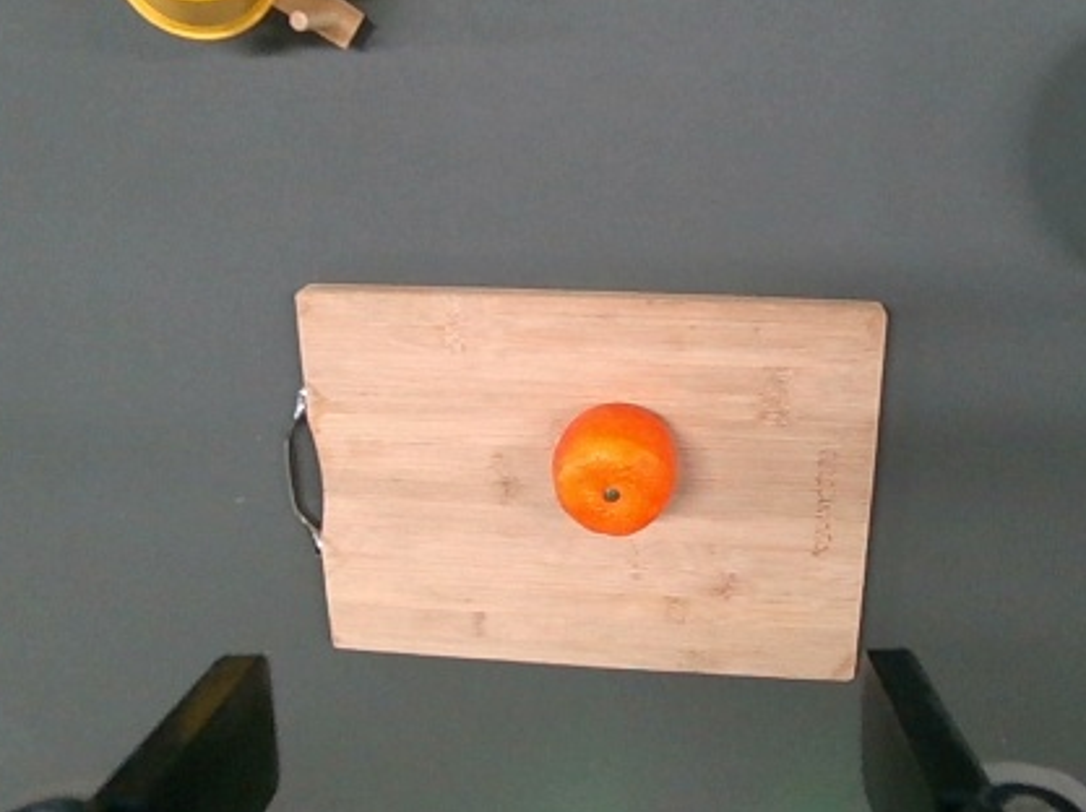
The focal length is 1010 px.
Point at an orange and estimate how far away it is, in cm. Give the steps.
Location: (613, 456)
Opposite edges: (615, 404), (615, 534)
Size in pixels = 534 - 404 = 130 px
Physical size ≈ 7.0 cm
Distance = focal length * physical size / size in pixels = 1010 * 7.0 / 130 = 54.4 cm
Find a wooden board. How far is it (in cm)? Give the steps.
Location: (446, 391)
Opposite edges: (322, 469), (871, 492)
Size in pixels = sqrt((871 - 322)^2 + (492 - 469)^2) = 549 px
Physical size ≈ 32.4 cm
Distance = focal length * physical size / size in pixels = 1010 * 32.4 / 549 = 59.6 cm
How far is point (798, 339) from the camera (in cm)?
55.3
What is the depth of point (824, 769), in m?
0.648
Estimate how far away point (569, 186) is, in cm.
55.1
